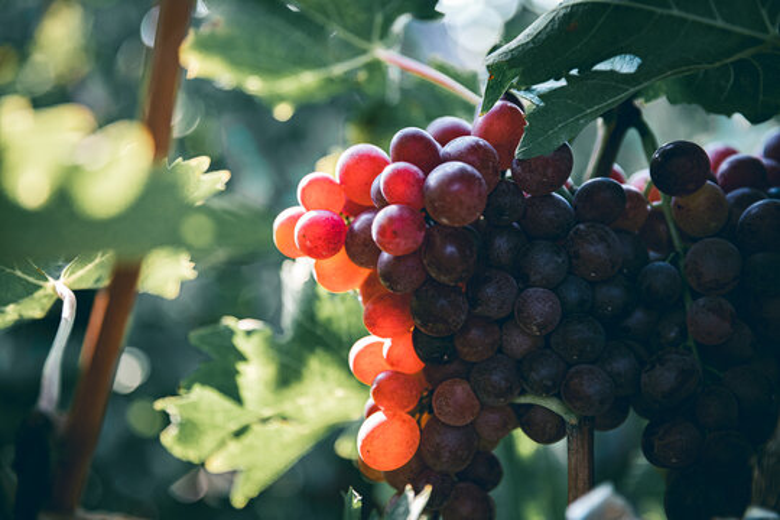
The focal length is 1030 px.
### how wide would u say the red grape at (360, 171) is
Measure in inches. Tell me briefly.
Maybe 0.6 inches.

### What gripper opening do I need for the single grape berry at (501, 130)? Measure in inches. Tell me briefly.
I'd estimate 0.6 inches.

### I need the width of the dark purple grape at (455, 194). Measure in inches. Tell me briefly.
Somewhere near 0.6 inches.

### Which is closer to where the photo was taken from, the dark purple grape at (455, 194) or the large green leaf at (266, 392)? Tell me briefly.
The nearer one is the dark purple grape.

